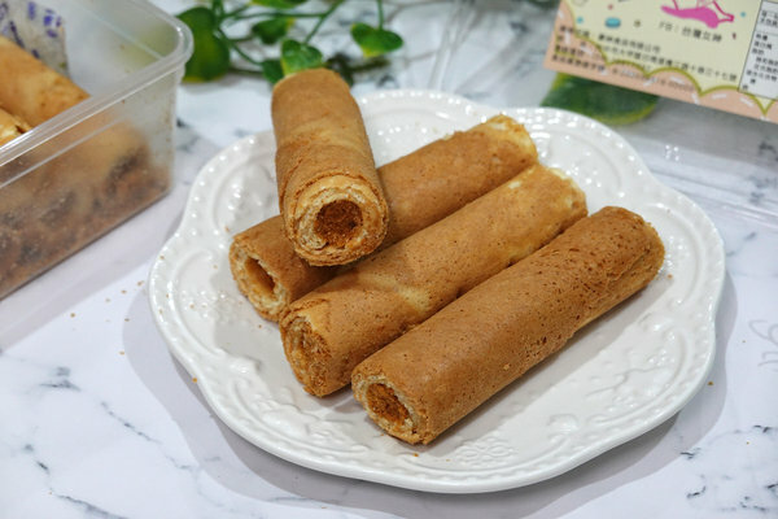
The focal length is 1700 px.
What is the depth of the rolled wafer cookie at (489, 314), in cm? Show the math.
Endpoints: (370, 419), (654, 229)
Actual size ≈ 11.1 cm
Apparent size = √((654 - 370)² + (419 - 229)²) = 342 px
Depth = focal length · actual size / apparent size = 1700 · 11.1 / 342 = 55.2 cm
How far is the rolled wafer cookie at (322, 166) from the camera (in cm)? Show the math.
Endpoints: (296, 72), (351, 262)
Actual size ≈ 6.6 cm
Apparent size = √((351 - 296)² + (262 - 72)²) = 198 px
Depth = focal length · actual size / apparent size = 1700 · 6.6 / 198 = 56.7 cm
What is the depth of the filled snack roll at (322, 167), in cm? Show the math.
Endpoints: (295, 72), (351, 263)
Actual size ≈ 6.6 cm
Apparent size = √((351 - 295)² + (263 - 72)²) = 199 px
Depth = focal length · actual size / apparent size = 1700 · 6.6 / 199 = 56.4 cm
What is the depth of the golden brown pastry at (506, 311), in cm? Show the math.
Endpoints: (368, 418), (654, 228)
Actual size ≈ 11.2 cm
Apparent size = √((654 - 368)² + (418 - 228)²) = 343 px
Depth = focal length · actual size / apparent size = 1700 · 11.2 / 343 = 55.5 cm
